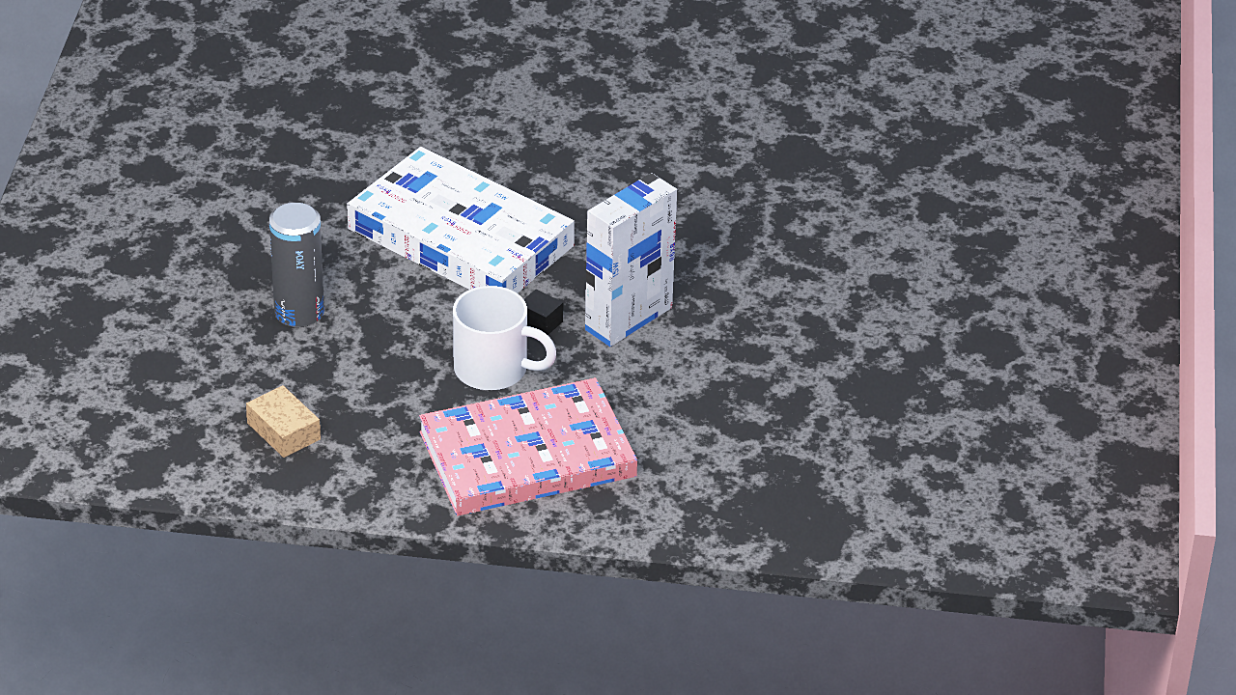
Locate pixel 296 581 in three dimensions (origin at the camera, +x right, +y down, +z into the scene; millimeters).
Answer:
(-411, 300, 4485)

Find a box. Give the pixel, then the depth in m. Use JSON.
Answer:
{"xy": [460, 223], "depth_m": 3.797}

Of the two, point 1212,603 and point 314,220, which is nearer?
point 314,220

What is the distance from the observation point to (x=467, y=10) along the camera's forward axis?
415.9 cm

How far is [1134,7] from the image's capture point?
4.193 meters

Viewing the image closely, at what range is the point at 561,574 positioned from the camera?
4504mm

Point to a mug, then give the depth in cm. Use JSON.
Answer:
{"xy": [494, 339], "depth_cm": 360.4}

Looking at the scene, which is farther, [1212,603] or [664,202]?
[1212,603]

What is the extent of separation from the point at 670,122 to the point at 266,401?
670mm

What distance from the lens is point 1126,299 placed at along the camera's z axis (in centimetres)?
378.2

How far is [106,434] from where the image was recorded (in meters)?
3.585

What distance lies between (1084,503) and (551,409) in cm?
55.1

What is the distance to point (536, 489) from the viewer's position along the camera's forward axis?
11.547 ft

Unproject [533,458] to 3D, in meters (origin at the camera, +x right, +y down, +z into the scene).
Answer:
(-0.085, 0.113, 3.537)

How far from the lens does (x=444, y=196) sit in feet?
12.572

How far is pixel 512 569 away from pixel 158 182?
85.7 centimetres

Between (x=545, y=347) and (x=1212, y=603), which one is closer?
(x=545, y=347)

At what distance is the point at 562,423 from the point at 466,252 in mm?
276

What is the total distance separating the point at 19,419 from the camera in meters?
3.600
